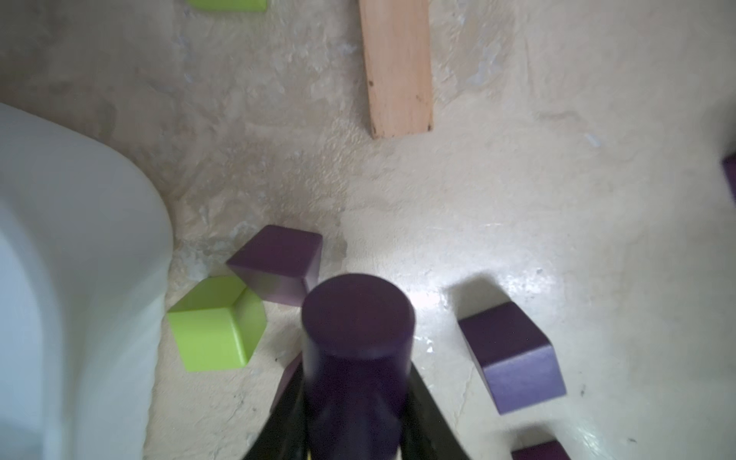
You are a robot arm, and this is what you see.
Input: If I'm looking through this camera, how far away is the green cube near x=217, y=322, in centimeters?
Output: 11.0 cm
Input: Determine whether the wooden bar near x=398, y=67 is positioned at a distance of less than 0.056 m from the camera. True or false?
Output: false
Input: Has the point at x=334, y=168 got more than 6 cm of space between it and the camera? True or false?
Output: true
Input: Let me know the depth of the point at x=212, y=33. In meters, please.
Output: 0.108 m
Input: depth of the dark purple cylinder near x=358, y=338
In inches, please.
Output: 2.3 in
